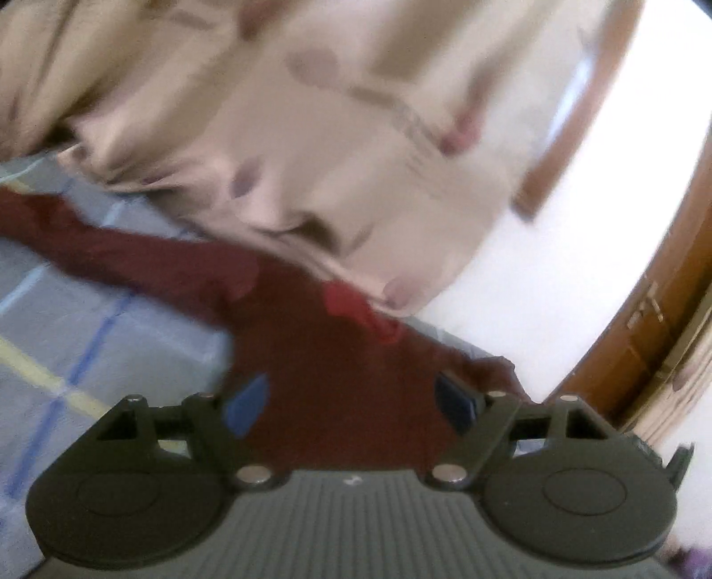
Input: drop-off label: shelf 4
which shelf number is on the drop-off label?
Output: the label says shelf 4.
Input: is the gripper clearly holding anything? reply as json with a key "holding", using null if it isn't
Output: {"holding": null}
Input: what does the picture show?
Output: a dark red long-sleeved garment is spread out on a grey-blue checked cloth, with beige patterned fabric behind it, a white wall and brown wood to the right, and a black gripper in front.
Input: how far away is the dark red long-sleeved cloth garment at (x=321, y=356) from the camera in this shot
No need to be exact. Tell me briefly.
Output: Approximately 365mm.
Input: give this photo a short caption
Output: dark red garment on a checked sheet
